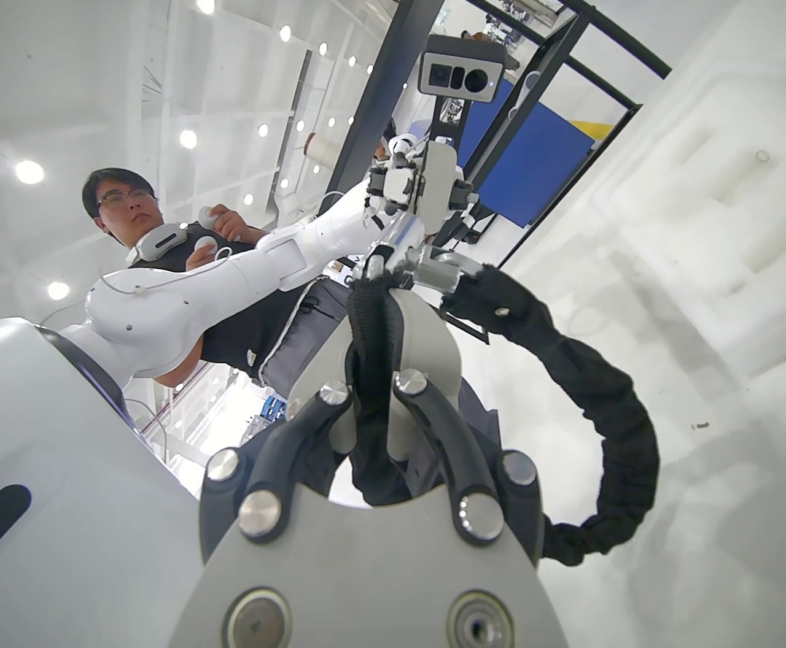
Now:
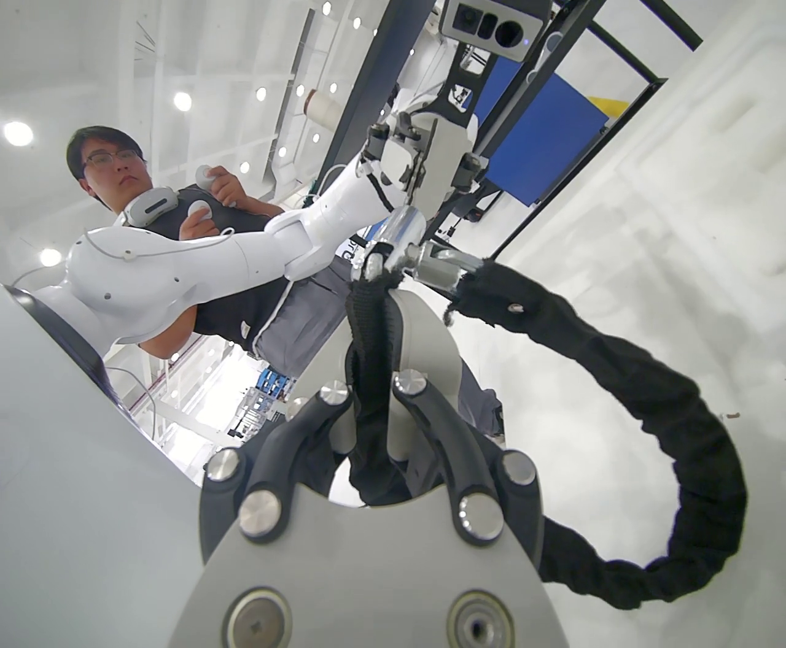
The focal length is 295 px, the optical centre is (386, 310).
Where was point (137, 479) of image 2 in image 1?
[156, 502]
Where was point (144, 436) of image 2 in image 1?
[161, 462]
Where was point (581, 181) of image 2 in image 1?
[564, 208]
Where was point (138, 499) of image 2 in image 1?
[157, 520]
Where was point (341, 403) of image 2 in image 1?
on the gripper
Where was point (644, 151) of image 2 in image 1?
[615, 181]
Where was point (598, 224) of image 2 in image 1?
[579, 249]
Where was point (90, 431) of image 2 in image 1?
[115, 457]
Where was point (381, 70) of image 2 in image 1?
[374, 112]
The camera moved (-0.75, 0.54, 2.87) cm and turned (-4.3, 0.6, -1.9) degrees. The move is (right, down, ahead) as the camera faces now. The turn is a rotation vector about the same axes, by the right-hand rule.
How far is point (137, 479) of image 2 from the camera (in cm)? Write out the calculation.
In image 1: (156, 502)
Lens distortion: too large to triangulate
Depth: about 23.5 cm
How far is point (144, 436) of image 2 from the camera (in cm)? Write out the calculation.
In image 1: (161, 462)
Lens distortion: too large to triangulate
Depth: about 26.5 cm
